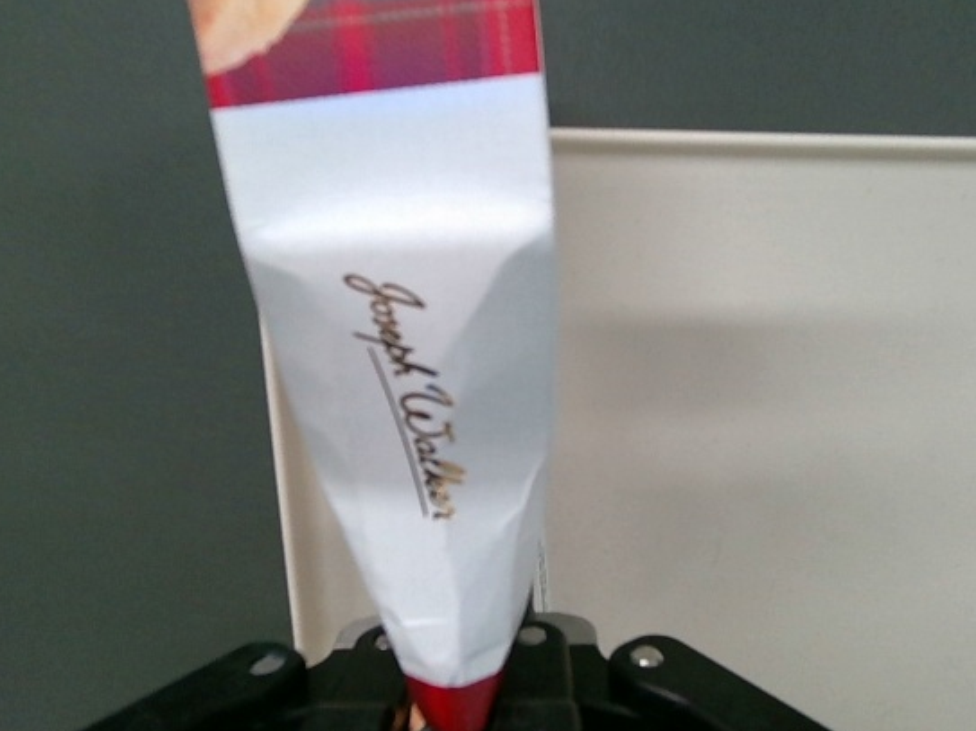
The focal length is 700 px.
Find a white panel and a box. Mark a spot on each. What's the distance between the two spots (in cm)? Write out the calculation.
White panel: at (824, 396), depth: about 22.5 cm
Box: at (394, 270), depth: about 8.2 cm
Offset in the image plane: about 11.5 cm
Depth offset = 22.5 - 8.2 = 14.3 cm
Distance = sqrt(offset in the image plane^2 + depth offset^2) = sqrt(11.5^2 + 14.3^2) = 18.4 cm
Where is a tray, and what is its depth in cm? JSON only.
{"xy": [806, 451], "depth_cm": 23.1}
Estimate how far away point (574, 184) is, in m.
0.20
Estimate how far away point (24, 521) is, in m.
0.23
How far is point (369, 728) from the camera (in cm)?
8.7
